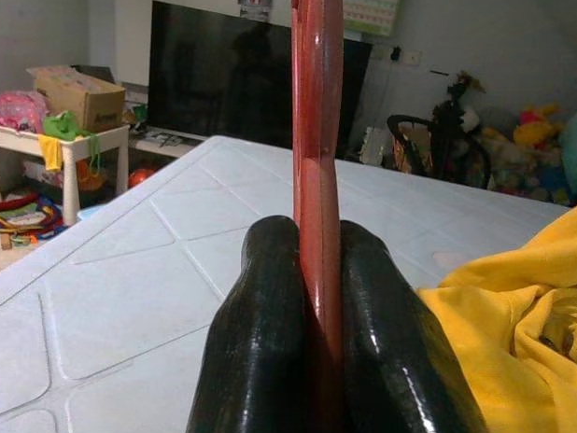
Report the depth value at point column 554, row 268. Report lengths in centimetres. Answer in JSON.
=> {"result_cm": 23.4}
Report the depth value at point column 133, row 285. Report lengths in centimetres. Answer in JSON.
=> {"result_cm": 27.5}
Report the depth value at point column 566, row 352. Report lengths in centimetres. Answer in JSON.
=> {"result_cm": 22.1}
Report the depth value at point column 175, row 421. Report lengths in centimetres. Answer in JSON.
=> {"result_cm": 18.6}
Report the depth value at point column 315, row 258. Report lengths in centimetres. Answer in JSON.
=> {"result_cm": 7.1}
Report the depth value at point column 349, row 230. Report lengths in centimetres. Answer in JSON.
=> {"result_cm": 8.2}
Distance, point column 315, row 258 to point column 554, row 268, in centimetres? Answer in JSON.
=> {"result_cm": 22.9}
